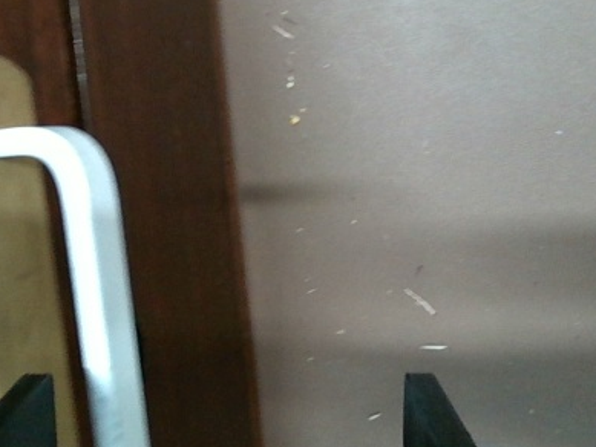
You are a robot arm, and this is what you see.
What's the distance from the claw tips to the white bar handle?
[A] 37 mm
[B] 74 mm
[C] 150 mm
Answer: [B] 74 mm
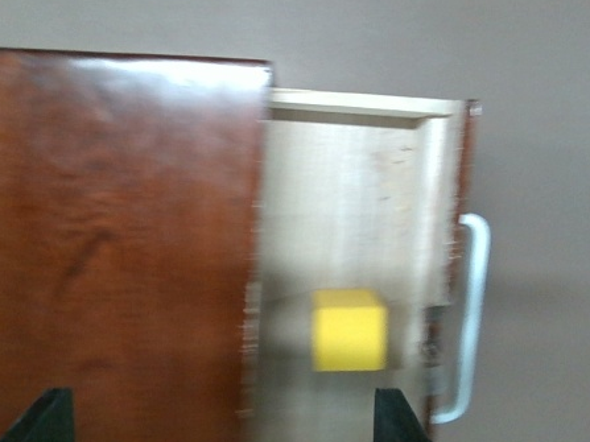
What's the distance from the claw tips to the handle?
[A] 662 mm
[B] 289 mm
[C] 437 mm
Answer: [B] 289 mm
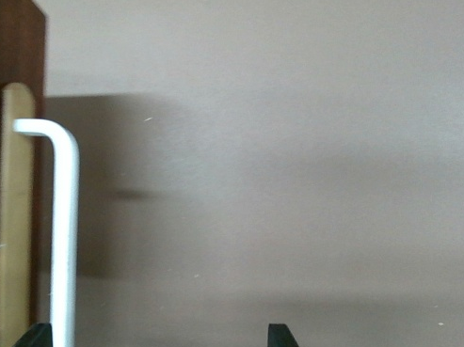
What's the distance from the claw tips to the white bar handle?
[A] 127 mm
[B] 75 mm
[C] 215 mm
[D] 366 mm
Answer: [A] 127 mm
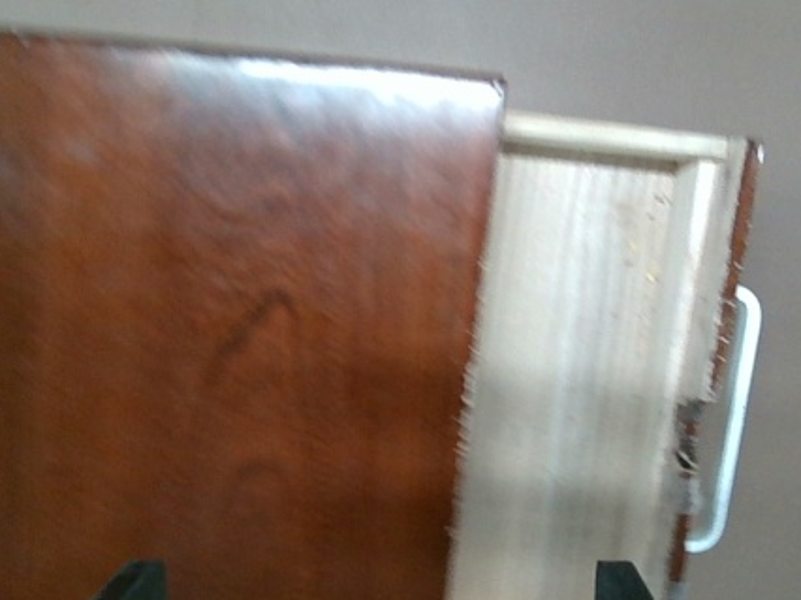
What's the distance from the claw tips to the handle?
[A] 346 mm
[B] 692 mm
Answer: [A] 346 mm
